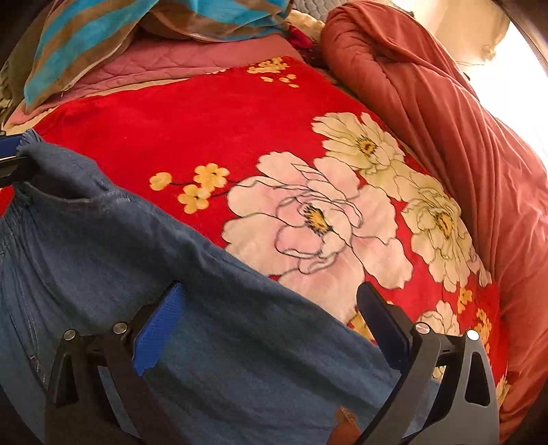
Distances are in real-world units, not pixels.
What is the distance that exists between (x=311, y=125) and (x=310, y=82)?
15.3 cm

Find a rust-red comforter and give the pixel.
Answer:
(462, 113)

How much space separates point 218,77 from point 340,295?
34.3 cm

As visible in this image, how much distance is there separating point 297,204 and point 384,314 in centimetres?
10.9

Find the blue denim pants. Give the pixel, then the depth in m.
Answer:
(212, 308), 0.104 m

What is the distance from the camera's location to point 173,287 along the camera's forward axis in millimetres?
94

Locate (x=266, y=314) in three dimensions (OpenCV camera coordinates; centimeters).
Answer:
(-0.3, 4.8, 10.6)

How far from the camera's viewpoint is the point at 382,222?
180 mm

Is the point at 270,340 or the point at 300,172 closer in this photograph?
the point at 270,340

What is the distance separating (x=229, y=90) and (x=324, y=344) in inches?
11.98

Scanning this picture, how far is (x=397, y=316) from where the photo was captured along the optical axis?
7.3 centimetres

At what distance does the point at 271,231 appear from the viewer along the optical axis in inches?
5.87

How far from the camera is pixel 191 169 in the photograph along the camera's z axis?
159 millimetres

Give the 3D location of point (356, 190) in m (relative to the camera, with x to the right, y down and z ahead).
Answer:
(0.083, -0.035, 0.193)

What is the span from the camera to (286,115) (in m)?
0.23

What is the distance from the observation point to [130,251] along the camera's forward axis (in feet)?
0.31

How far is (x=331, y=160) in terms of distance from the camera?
0.681 ft

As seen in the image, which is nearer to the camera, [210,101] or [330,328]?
[330,328]

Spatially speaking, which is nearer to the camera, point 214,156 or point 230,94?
point 214,156
